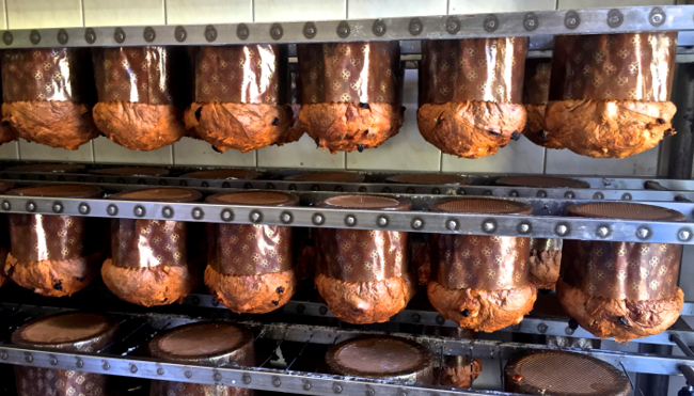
**What's the biggest dimension of the golden brown panettone crust at pixel (610,126)? Round it.**
17 cm

**Would you mind estimating how wide the panettone at pixel (621,276) is? Round it.**
17 cm

**How long is the patterned brown baking paper at pixel (613,66) from one end to the other? Round it.**
16 cm

**What is the Euclidean distance between the golden brown panettone crust at pixel (610,126) and the patterned brown baking paper at pixel (613,66)? Round it.**
8 cm

